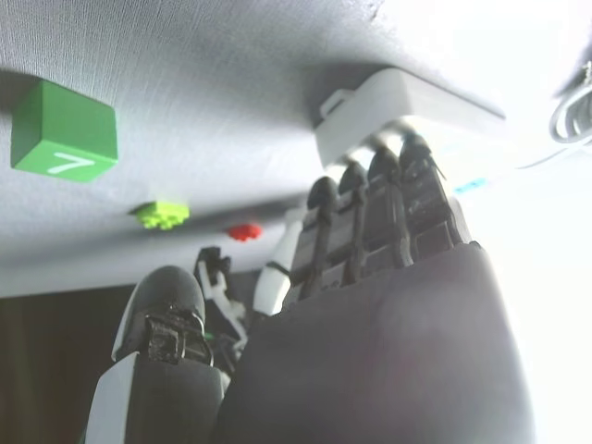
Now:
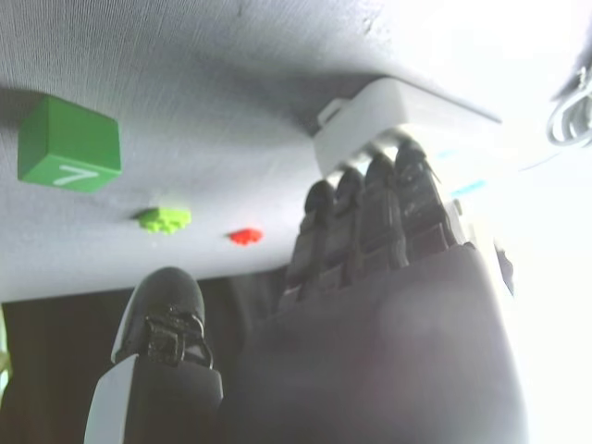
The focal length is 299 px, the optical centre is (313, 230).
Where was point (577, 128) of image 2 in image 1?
[581, 124]
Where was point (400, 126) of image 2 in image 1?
[404, 118]
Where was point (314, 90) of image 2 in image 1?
[317, 79]
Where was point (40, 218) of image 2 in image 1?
[35, 211]
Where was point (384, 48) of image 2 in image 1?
[389, 36]
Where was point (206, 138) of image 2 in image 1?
[206, 128]
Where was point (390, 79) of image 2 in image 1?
[395, 69]
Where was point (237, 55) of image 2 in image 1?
[238, 41]
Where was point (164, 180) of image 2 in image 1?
[162, 173]
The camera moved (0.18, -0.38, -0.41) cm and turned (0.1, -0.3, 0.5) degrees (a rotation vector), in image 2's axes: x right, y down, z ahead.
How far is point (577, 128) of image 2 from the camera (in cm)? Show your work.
Match in image 1: (581, 124)
Lens distortion: small
Without the rotation = (581, 124) rotated by (-0.1, 0.3, -0.5) degrees = (583, 122)
Parallax in x = 583 - 577 = 6 px, too small to triangulate
Estimated depth: about 26.0 cm
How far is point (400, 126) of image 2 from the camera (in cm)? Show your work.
Match in image 1: (404, 118)
Lens distortion: small
Without the rotation = (404, 118) rotated by (-0.1, 0.3, -0.5) degrees = (405, 118)
Parallax in y = 118 - 126 = -8 px, too small to triangulate
Estimated depth: about 16.4 cm
